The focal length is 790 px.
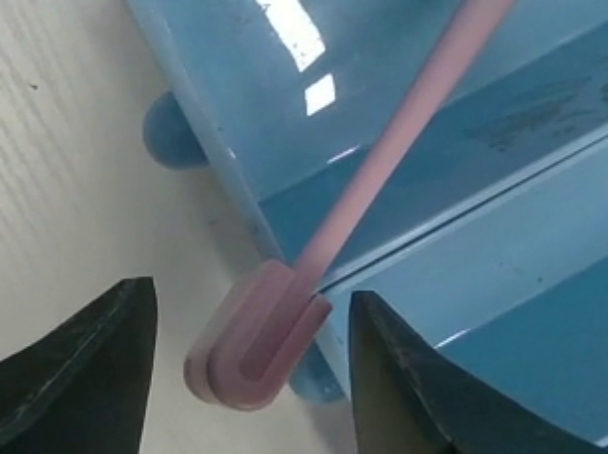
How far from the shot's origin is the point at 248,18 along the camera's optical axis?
0.694 ft

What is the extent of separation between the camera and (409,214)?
0.564 ft

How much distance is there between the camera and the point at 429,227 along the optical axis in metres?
0.164

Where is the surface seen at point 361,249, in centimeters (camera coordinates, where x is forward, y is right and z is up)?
(16.5, 1.2, -0.5)

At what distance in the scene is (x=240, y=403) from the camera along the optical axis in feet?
0.476

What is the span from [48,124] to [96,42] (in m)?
0.026

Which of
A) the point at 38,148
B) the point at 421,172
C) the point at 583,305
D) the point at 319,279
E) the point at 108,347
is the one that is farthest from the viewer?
the point at 583,305

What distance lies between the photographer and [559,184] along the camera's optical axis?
24.8 cm

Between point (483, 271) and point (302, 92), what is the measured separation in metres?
0.083

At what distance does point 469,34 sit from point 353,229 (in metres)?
0.054

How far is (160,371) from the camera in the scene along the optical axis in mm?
241

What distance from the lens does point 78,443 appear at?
0.318ft

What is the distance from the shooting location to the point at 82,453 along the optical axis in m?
0.098

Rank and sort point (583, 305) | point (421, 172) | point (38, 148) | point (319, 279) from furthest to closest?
1. point (583, 305)
2. point (38, 148)
3. point (421, 172)
4. point (319, 279)

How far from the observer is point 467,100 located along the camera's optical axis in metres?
0.224

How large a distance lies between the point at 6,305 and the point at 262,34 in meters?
0.107

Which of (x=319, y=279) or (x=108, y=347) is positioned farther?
(x=319, y=279)

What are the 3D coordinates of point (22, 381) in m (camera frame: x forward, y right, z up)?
(0.093, -0.034, -0.019)

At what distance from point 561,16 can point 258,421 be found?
6.10 inches

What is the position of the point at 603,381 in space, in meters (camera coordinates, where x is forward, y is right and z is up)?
(0.211, 0.079, -0.041)

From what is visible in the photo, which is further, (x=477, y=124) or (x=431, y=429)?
(x=477, y=124)

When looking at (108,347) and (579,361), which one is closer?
(108,347)

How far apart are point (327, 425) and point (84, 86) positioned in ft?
0.436
